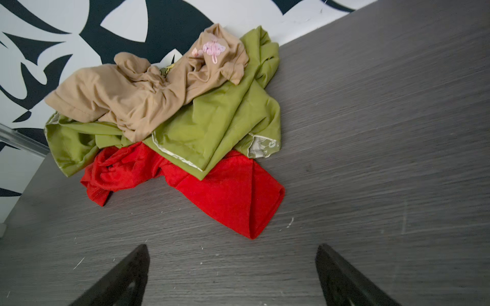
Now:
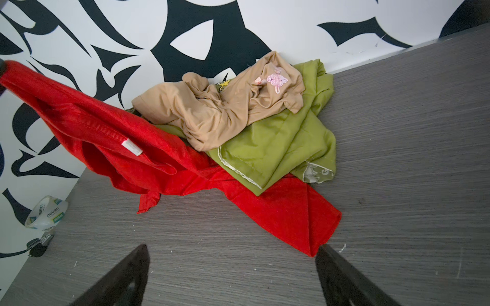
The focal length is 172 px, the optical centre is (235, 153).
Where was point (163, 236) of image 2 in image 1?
[106, 243]
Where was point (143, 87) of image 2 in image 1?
hidden
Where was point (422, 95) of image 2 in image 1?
[364, 53]
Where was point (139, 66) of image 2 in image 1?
[71, 56]
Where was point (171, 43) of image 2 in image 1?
[102, 24]
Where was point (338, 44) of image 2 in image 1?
[283, 13]
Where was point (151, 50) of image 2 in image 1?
[81, 35]
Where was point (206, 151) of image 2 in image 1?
[143, 140]
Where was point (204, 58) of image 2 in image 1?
[144, 40]
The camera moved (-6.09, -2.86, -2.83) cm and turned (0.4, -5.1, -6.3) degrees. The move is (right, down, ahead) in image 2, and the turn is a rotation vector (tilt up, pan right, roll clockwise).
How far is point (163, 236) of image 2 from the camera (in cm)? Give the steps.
Match in image 1: (106, 243)
Lens distortion: small, but non-square pixels can throw off triangulation
Depth ≈ 31.7 cm
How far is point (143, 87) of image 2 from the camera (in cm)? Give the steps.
Match in image 1: hidden, so can't triangulate
Depth ≈ 49.4 cm
